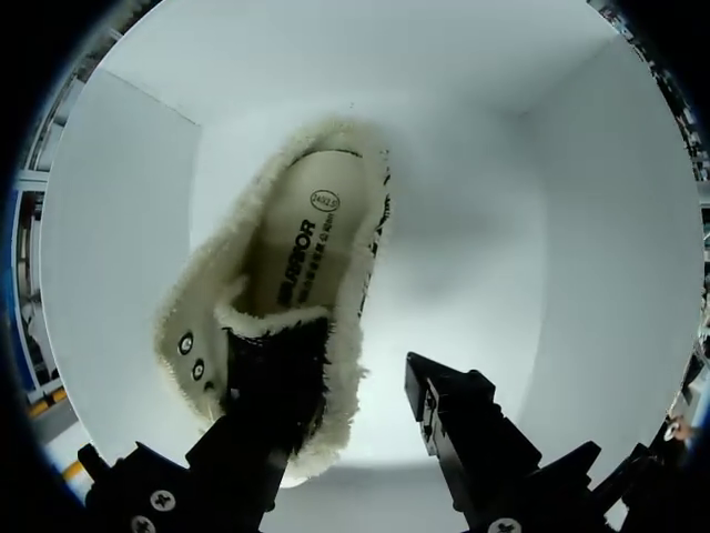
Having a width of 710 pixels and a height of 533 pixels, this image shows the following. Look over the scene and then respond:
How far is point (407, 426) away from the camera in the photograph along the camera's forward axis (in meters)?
0.163

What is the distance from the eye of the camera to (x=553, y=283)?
13.9cm

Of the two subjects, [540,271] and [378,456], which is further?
[378,456]

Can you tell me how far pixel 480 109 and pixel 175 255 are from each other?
0.265m

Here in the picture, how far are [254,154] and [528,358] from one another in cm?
27.4

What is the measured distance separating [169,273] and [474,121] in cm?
25.6

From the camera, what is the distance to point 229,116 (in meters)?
0.140

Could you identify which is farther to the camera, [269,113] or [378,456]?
[378,456]

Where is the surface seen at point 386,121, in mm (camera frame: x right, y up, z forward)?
(17, 108, 141)

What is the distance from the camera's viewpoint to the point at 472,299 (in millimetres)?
151

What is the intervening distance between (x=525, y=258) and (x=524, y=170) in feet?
0.230

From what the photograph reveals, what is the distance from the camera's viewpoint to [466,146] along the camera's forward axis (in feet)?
0.461

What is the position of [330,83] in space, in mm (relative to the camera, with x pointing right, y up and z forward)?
(-23, 136, 127)

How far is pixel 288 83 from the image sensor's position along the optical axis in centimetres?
12.0

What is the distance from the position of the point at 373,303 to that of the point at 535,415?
0.586ft

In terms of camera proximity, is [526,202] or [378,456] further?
[378,456]

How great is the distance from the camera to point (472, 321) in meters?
0.152

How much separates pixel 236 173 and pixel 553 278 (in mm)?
256

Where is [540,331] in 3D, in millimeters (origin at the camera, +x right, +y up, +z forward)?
(150, -49, 151)

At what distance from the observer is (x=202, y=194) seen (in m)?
0.149

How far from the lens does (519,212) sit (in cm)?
14.3
